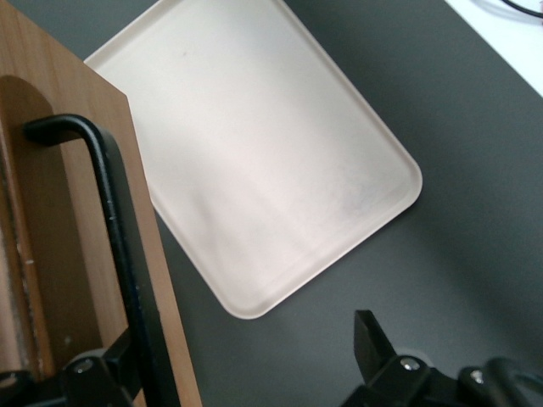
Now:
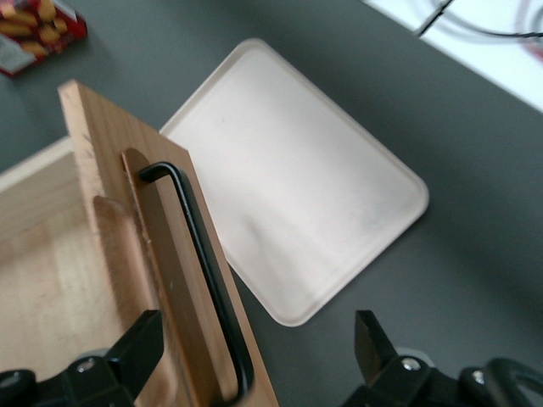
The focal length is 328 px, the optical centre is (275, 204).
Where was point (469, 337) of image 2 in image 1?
[441, 342]
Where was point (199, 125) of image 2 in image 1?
[151, 55]
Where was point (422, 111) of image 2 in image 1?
[428, 85]
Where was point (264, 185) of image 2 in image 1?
[230, 144]
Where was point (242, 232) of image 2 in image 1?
[195, 200]
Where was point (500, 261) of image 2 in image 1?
[484, 264]
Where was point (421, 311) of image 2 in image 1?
[395, 311]
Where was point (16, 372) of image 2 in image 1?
on the gripper
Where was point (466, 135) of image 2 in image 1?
[471, 120]
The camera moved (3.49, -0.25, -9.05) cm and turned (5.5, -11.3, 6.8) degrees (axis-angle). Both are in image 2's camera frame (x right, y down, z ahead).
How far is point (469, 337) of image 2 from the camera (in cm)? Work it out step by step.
In image 1: (441, 342)
Lens distortion: small
Corrected for the turn = (441, 342) rotated by (-5.5, 11.3, -6.8) degrees = (565, 375)
Parallax in x = 565 - 469 = 96 px
Pixels from centre = 565 - 275 = 290 px
Depth = (focal length · move right - pixels from centre · move ahead) / parallax = (328 · 3.49 - 290 · (-9.05)) / 96 = (1144.72 - (-2624.5)) / 96 = 3769.22 / 96 = 39.3 cm
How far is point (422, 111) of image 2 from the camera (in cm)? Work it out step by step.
In image 1: (428, 85)
Lens distortion: small
Corrected for the turn = (428, 85) rotated by (-5.5, 11.3, -6.8) degrees = (493, 86)
Parallax in x = 493 - 422 = 71 px
Pixels from centre = 493 - 275 = 218 px
Depth = (focal length · move right - pixels from centre · move ahead) / parallax = (328 · 3.49 - 218 · (-9.05)) / 71 = (1144.72 - (-1972.9)) / 71 = 3117.62 / 71 = 43.9 cm
